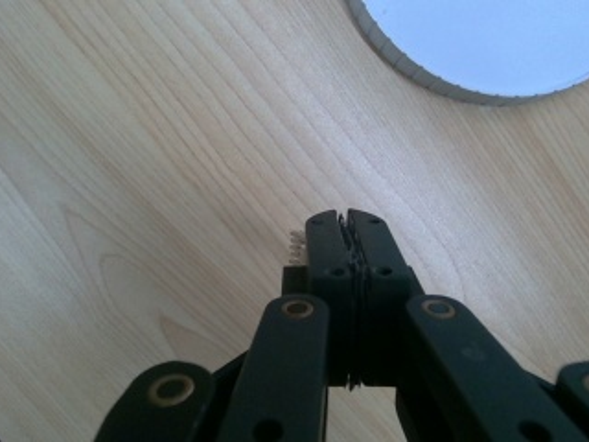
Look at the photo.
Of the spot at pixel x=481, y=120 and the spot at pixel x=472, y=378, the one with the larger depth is the spot at pixel x=481, y=120.
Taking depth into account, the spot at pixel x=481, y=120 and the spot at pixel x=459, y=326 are 17.1 cm apart.
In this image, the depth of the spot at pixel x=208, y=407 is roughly 5.3 cm.
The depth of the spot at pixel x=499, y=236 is 20.7 cm.
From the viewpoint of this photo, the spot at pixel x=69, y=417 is 20.5 cm away.
